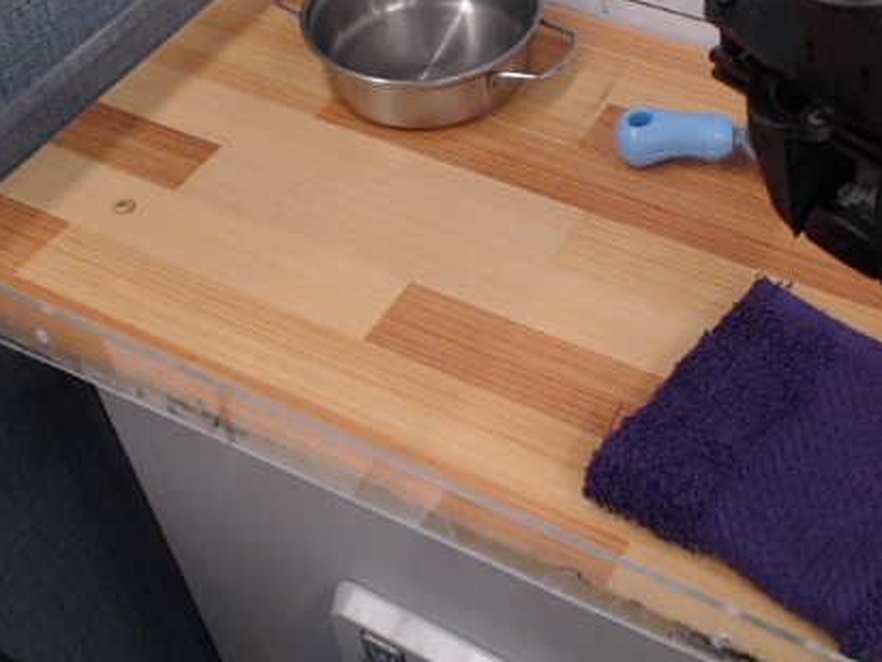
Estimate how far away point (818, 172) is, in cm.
36.5
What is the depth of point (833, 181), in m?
0.375
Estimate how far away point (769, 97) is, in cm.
33.9
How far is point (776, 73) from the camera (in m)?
0.339
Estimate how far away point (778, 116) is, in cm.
33.8
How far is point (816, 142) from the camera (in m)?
0.358
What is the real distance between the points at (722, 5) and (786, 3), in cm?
1.7
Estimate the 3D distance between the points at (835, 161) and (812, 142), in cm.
2.0
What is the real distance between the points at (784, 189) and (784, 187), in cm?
0.1
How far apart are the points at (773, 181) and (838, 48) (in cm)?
6.9
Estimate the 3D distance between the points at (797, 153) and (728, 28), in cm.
3.9
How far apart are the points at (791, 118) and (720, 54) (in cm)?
3.1
